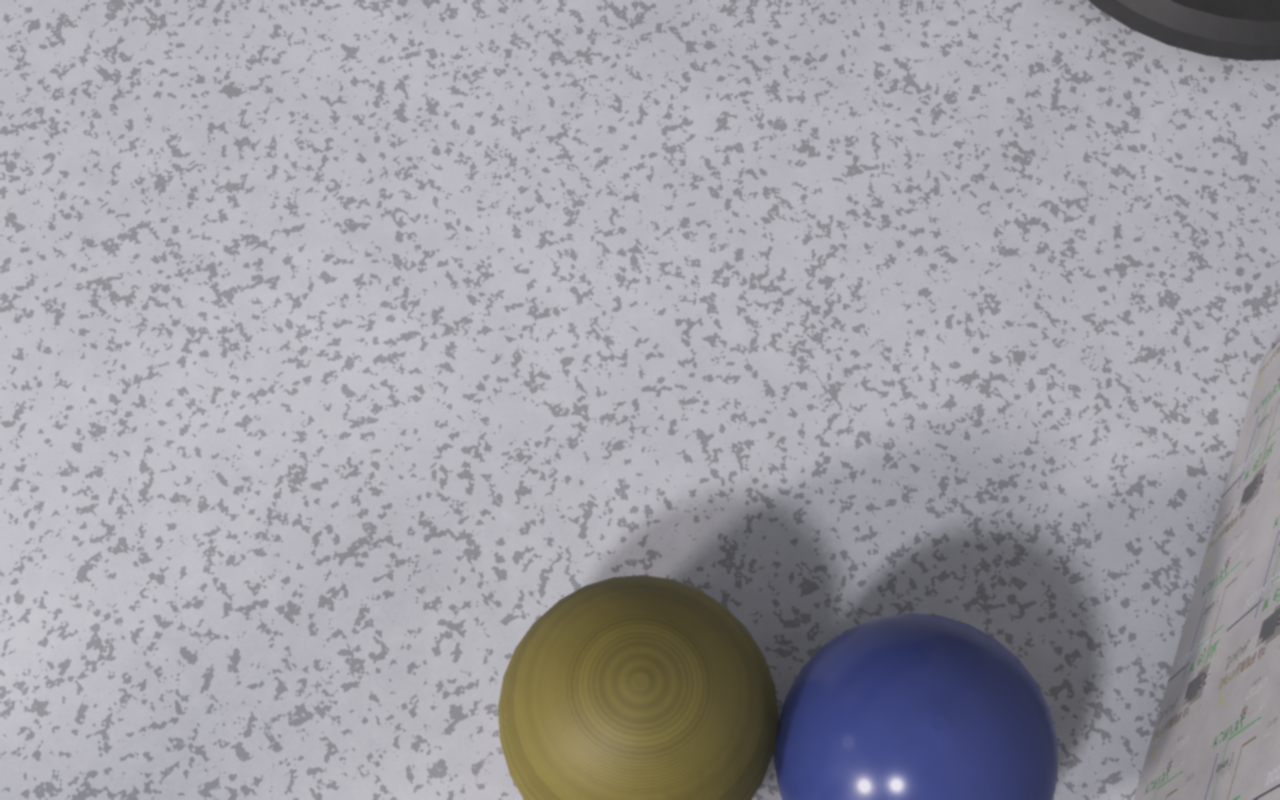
Q1. Report the depth value at the ball at column 915, row 718. Answer in millimetres. Digits only.
A1. 404

Q2. quick q: the surface at column 851, row 672 farther from cam than the surface at column 591, row 215? Write 1 for yes and 0 for no.
A2. 0

Q3. Report the depth value at the surface at column 479, row 258. Answer in millimetres. Digits only.
A3. 521

